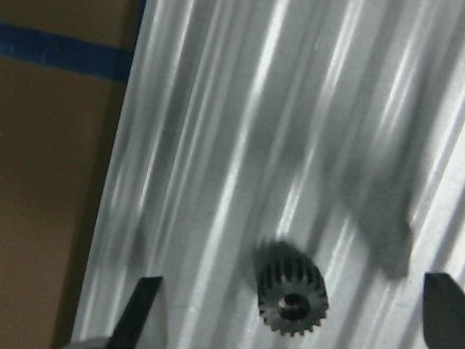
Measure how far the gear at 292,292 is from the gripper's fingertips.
1.4 cm
